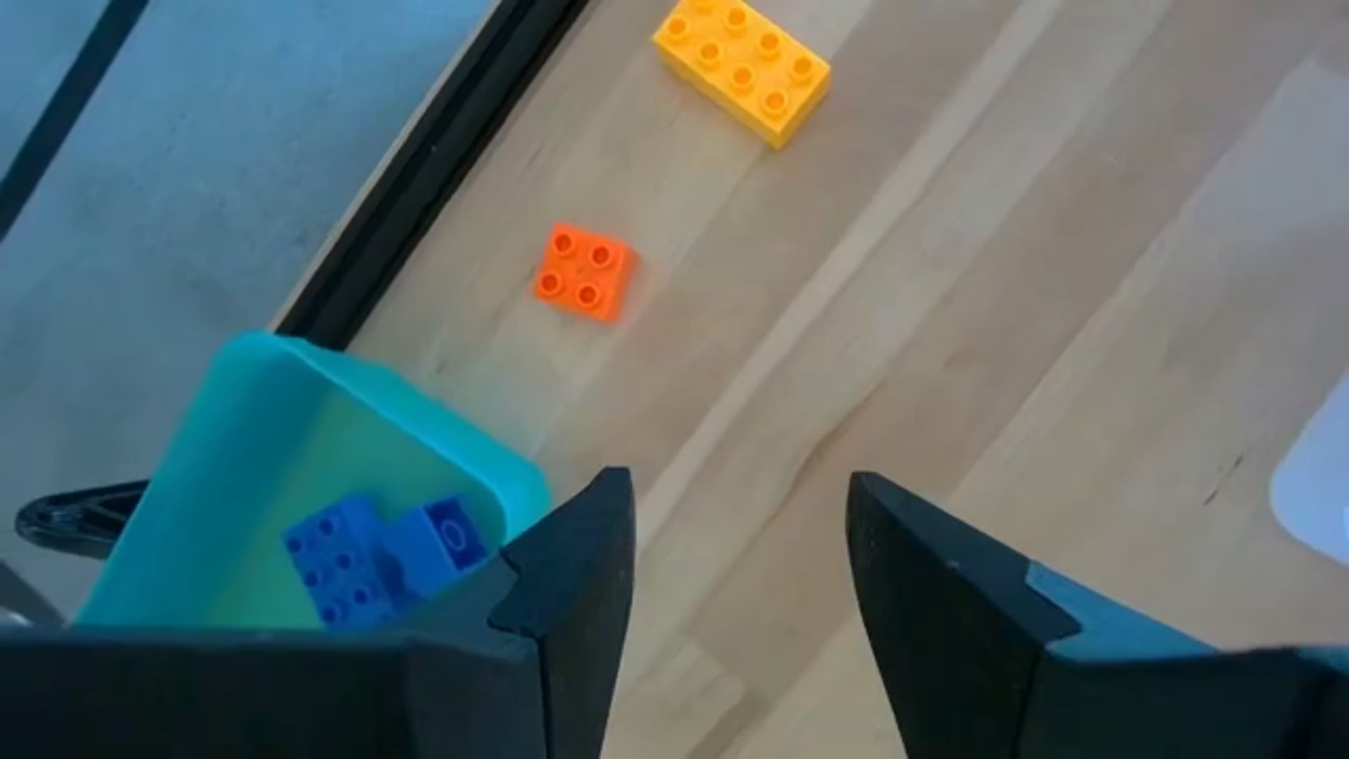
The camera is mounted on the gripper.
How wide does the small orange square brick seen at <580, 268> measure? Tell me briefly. Something like 1.4in.
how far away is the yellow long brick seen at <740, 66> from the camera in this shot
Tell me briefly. That's 10.3in.
